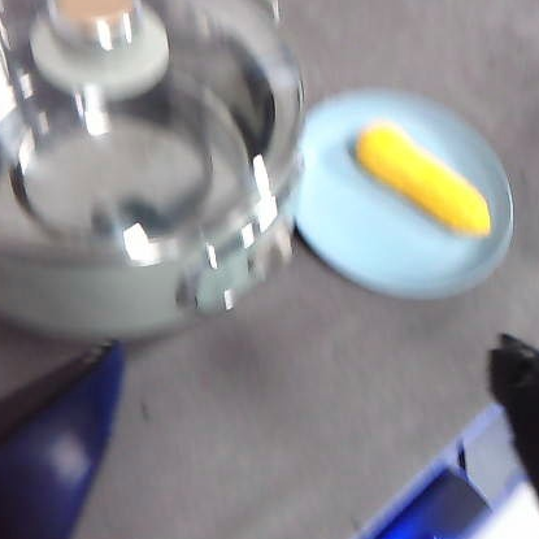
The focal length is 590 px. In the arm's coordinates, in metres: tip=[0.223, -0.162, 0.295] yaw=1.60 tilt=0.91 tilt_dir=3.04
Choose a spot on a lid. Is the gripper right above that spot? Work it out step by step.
Lid: pixel (98, 139)
Where the gripper would land: (234, 510)
Offset right in the image ~ -0.120 m
Offset up in the image ~ 0.249 m
Image right, in the arm's axes = (cos(yaw), sin(yaw)) = (cos(1.60), sin(1.60)) = (-0.029, 1.000)
Image up, in the arm's axes = (-sin(yaw), cos(yaw)) = (-1.000, -0.029)
Move = offset right * image right + offset up * image up = -0.120 * (-0.029, 1.000) + 0.249 * (-1.000, -0.029) = (-0.246, -0.127) m
Goal = tip + move = (0.223, -0.162) + (-0.246, -0.127) = (-0.023, -0.289) m
Distance to move = sqrt((-0.246)**2 + (-0.127)**2) = 0.277 m
Lined up (within 0.02 m)? 0.277 >= 0.02, so no
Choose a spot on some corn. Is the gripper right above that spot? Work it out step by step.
Corn: pixel (422, 178)
Where the gripper would land: (234, 510)
Offset right in the image ~ 0.135 m
Offset up in the image ~ 0.244 m
Image right, in the arm's axes = (cos(yaw), sin(yaw)) = (cos(1.60), sin(1.60)) = (-0.029, 1.000)
Image up, in the arm's axes = (-sin(yaw), cos(yaw)) = (-1.000, -0.029)
Move = offset right * image right + offset up * image up = 0.135 * (-0.029, 1.000) + 0.244 * (-1.000, -0.029) = (-0.248, 0.128) m
Goal = tip + move = (0.223, -0.162) + (-0.248, 0.128) = (-0.025, -0.034) m
Distance to move = sqrt((-0.248)**2 + 0.128**2) = 0.279 m
Lined up (within 0.02 m)? 0.279 >= 0.02, so no
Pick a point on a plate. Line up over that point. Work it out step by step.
Plate: pixel (338, 224)
Where the gripper would land: (234, 510)
Offset right in the image ~ 0.070 m
Offset up in the image ~ 0.211 m
Image right, in the arm's axes = (cos(yaw), sin(yaw)) = (cos(1.60), sin(1.60)) = (-0.029, 1.000)
Image up, in the arm's axes = (-sin(yaw), cos(yaw)) = (-1.000, -0.029)
Move = offset right * image right + offset up * image up = 0.070 * (-0.029, 1.000) + 0.211 * (-1.000, -0.029) = (-0.213, 0.064) m
Goal = tip + move = (0.223, -0.162) + (-0.213, 0.064) = (0.010, -0.098) m
Distance to move = sqrt((-0.213)**2 + 0.064**2) = 0.222 m
Lined up already (within 0.02 m)? 0.222 >= 0.02, so no
